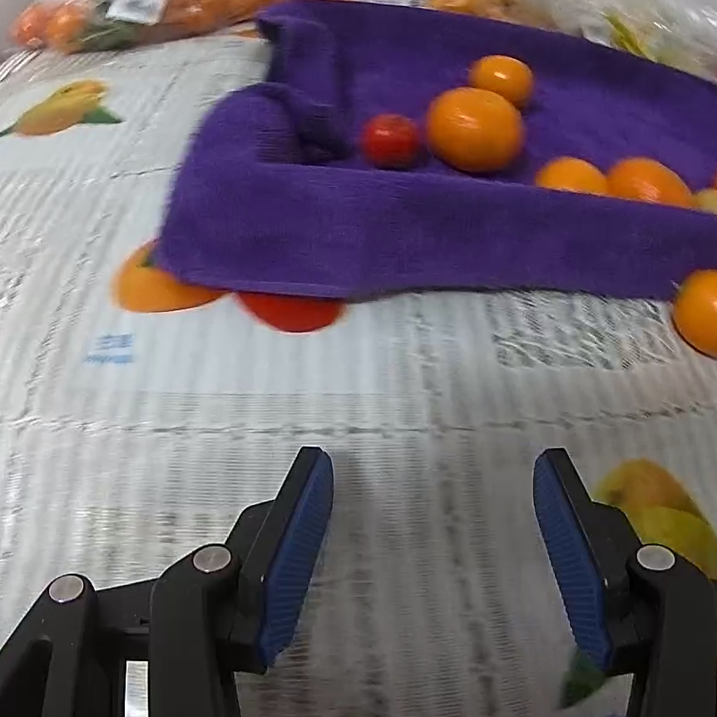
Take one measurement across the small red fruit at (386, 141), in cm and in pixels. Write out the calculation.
Real span ≈ 2.5 cm
Edges: (360, 141), (421, 141)
Span in the image = 421 - 360 = 61 px
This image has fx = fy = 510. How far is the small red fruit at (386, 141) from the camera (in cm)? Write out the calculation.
Depth = focal length * real span / span in the image = 510 * 2.5 / 61 = 20.9 cm
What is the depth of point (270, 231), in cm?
14.8
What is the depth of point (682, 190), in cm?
19.5
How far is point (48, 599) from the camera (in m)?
0.056
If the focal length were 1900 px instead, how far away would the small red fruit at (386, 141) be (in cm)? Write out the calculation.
Depth = focal length * real span / span in the image = 1900 * 2.5 / 61 = 77.9 cm
